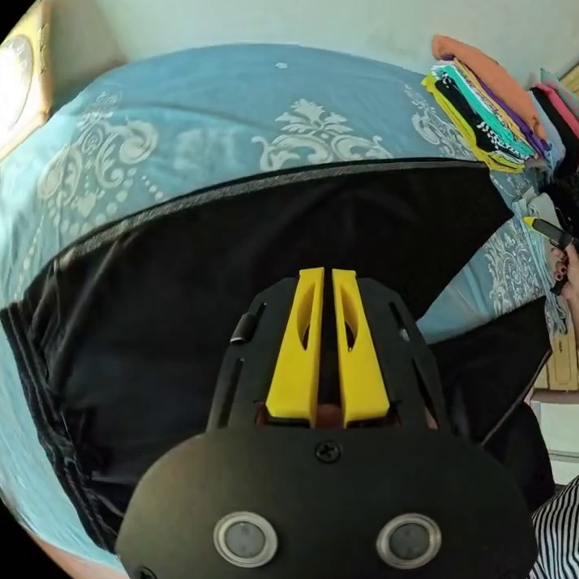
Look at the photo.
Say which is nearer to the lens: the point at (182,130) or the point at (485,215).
point at (182,130)

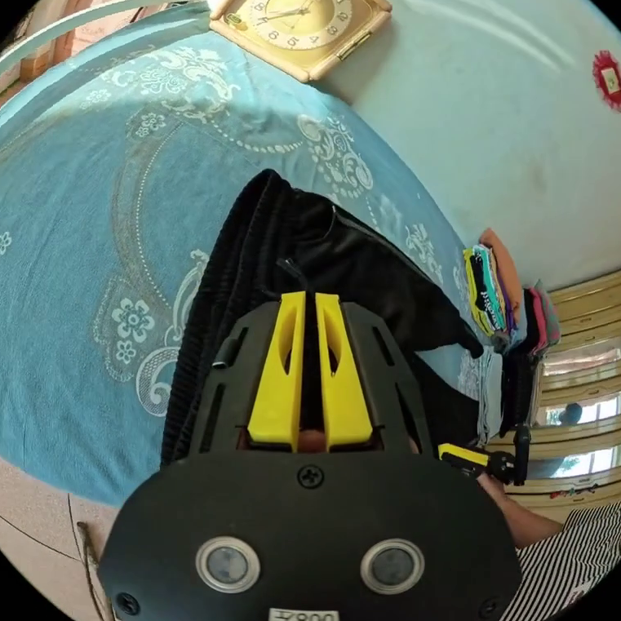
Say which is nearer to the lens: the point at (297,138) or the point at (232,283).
point at (232,283)

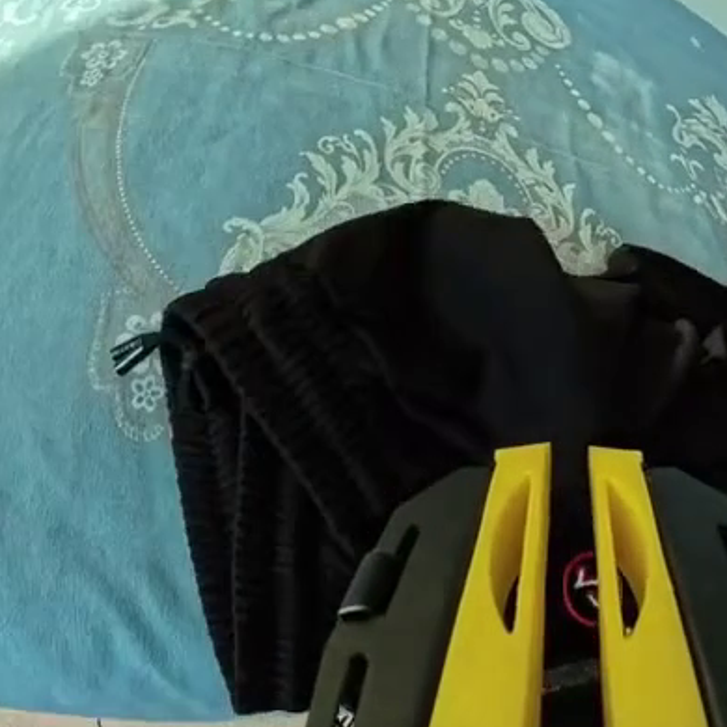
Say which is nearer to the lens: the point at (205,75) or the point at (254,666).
point at (254,666)

